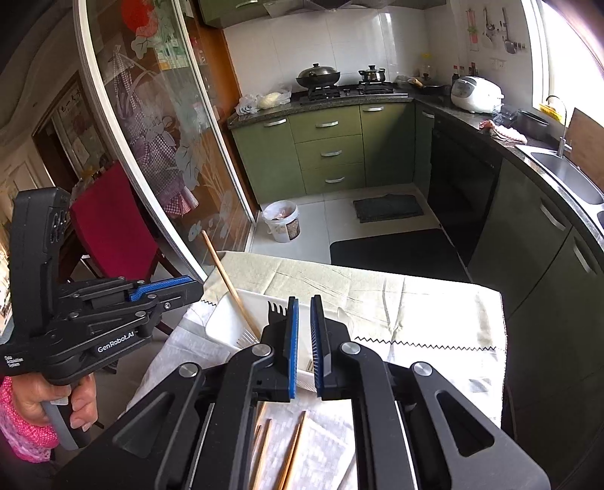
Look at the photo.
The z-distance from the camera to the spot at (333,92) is 1380 mm.
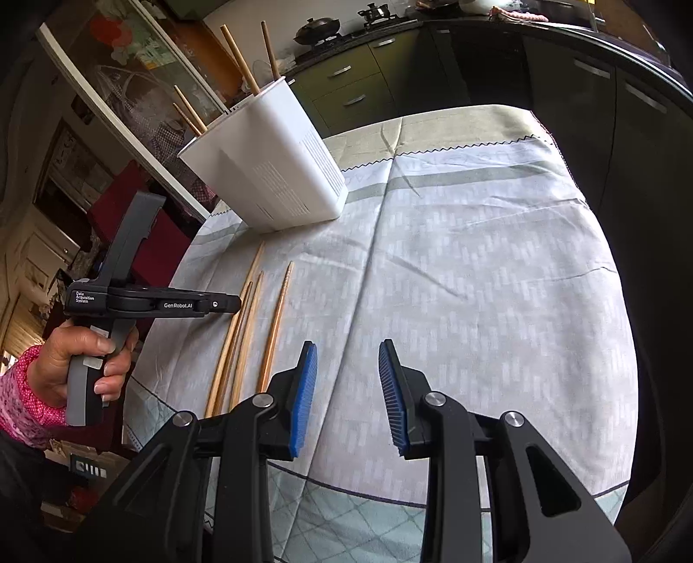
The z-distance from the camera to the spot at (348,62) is 1155 mm.
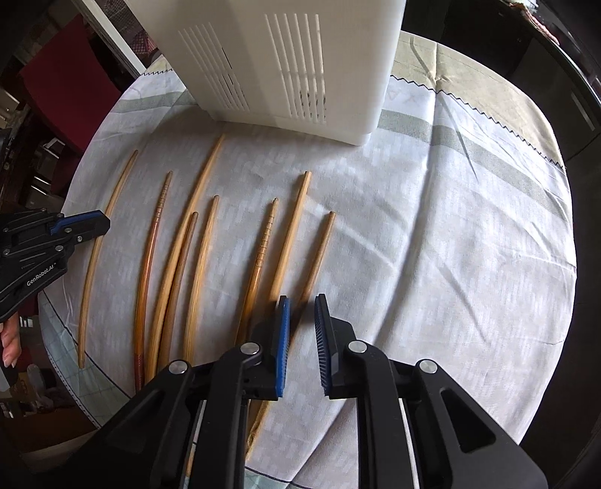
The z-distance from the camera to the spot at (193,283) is 135 mm.
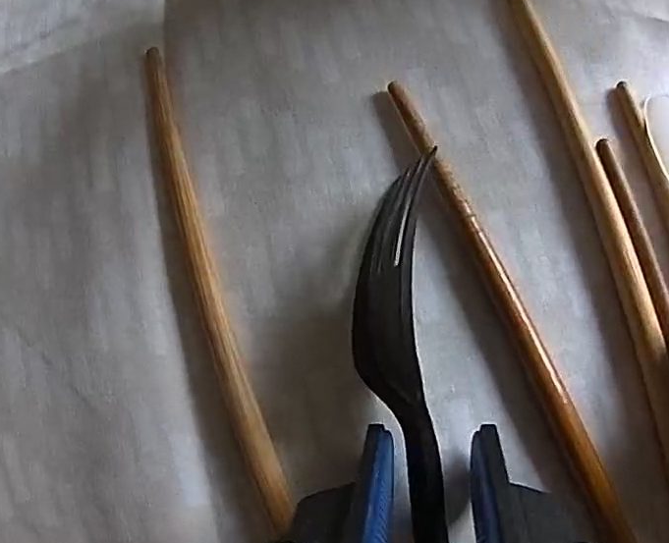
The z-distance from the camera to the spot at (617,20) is 147 mm.
